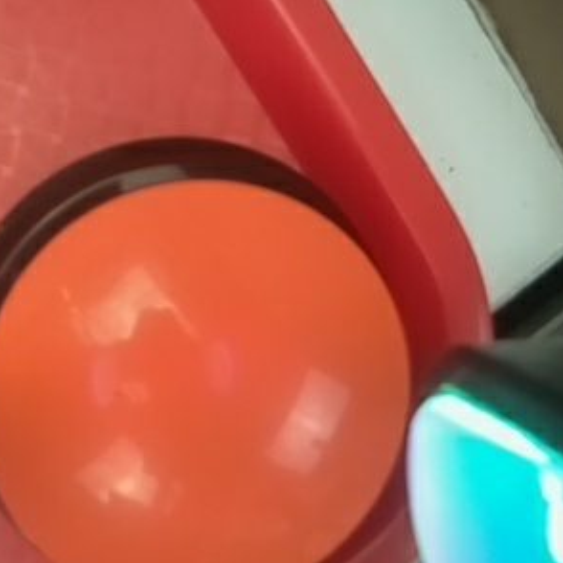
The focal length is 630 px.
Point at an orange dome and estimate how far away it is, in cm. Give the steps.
Position in the image: (192, 405)
Edges: (48, 555), (342, 229)
Size in the image = sqrt((342 - 48)^2 + (555 - 229)^2) = 439 px
Physical size: about 6.9 cm
Depth = focal length * physical size / size in the image = 630 * 6.9 / 439 = 9.9 cm
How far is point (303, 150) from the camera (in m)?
0.133
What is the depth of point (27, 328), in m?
0.094
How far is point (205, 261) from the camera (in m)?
0.098
